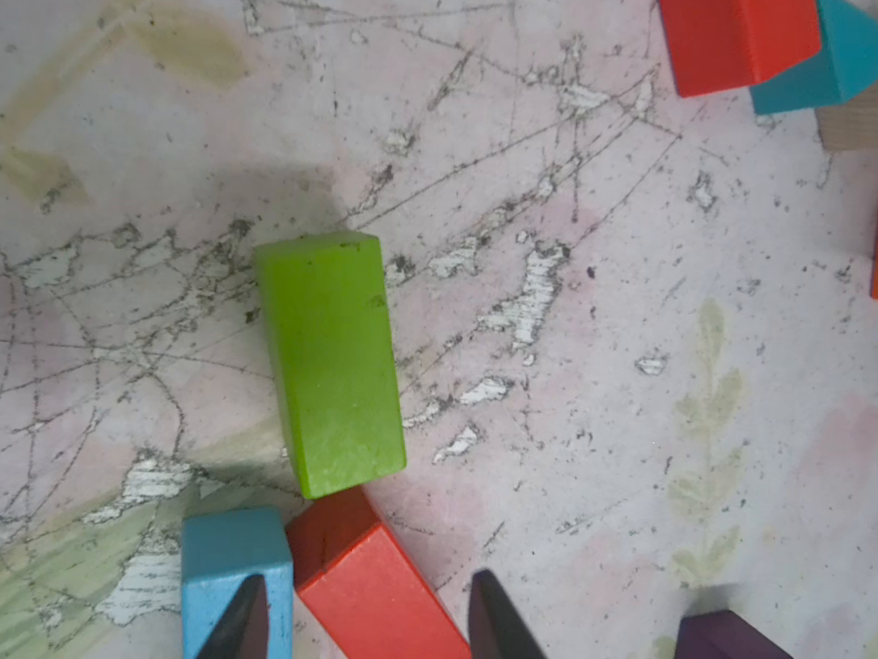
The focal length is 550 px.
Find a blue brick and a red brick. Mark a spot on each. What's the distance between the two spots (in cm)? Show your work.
Blue brick: pixel (229, 554), depth ~ 14.6 cm
Red brick: pixel (386, 623), depth ~ 15.5 cm
Offset in the image plane ~ 4.8 cm
Depth offset = 15.5 - 14.6 = 0.9 cm
Distance = sqrt(offset in the image plane**2 + depth offset**2) = sqrt(4.8**2 + 0.9**2) = 4.9 cm
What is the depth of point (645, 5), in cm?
18.5
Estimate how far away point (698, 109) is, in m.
0.198
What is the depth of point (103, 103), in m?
0.139
